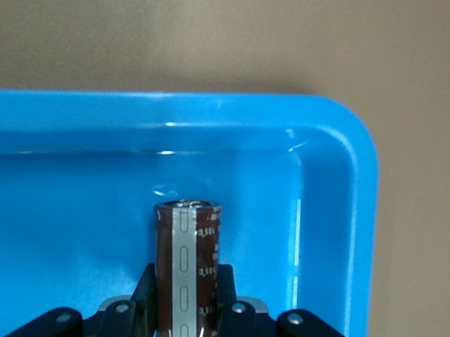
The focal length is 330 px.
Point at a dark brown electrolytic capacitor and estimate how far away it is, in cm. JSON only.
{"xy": [187, 223], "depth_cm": 13.2}
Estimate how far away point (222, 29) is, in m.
0.156
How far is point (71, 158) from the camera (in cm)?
14.5
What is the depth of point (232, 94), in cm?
12.8
